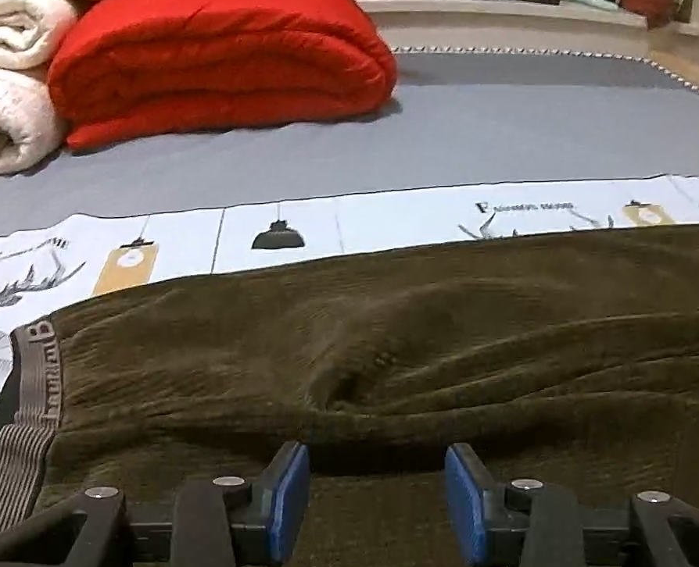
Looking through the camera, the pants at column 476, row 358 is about 41.7 centimeters away.
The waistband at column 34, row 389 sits 40.5 centimeters from the camera.
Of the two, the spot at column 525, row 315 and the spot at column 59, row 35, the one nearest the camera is the spot at column 525, row 315.
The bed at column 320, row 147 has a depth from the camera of 85.9 centimeters.
